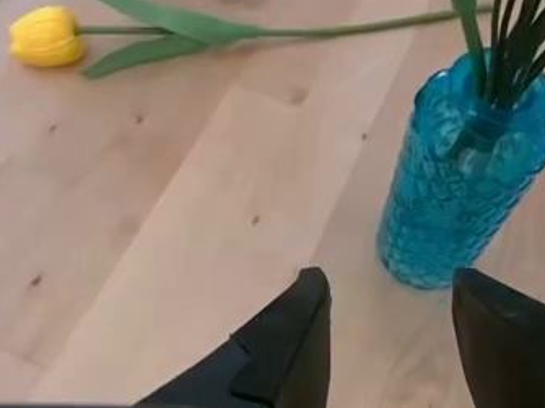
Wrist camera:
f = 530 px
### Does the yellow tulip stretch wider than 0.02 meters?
yes

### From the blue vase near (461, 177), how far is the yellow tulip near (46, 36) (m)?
0.279 meters

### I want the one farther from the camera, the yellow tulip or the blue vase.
The yellow tulip, by depth.

